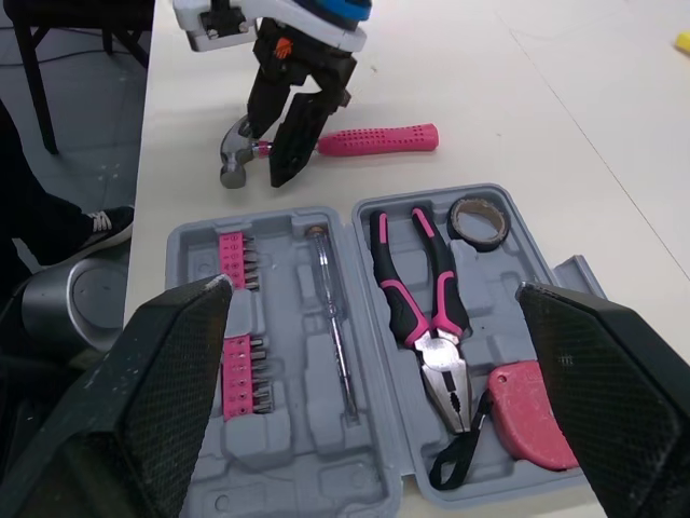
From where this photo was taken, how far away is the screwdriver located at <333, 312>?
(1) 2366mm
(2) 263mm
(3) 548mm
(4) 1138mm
(2)

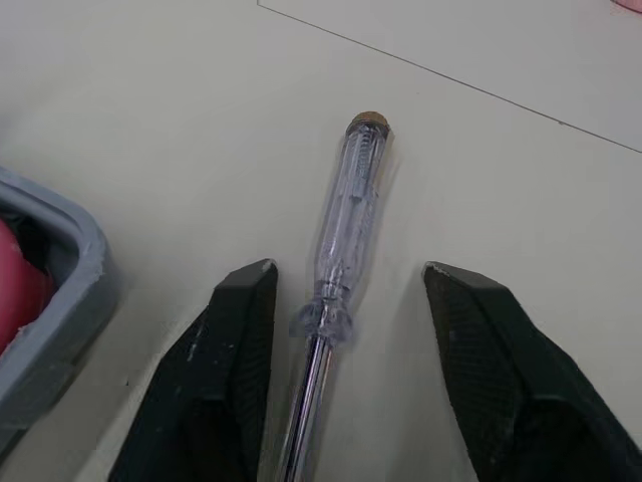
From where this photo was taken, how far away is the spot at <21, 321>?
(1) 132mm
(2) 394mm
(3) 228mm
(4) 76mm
(4)

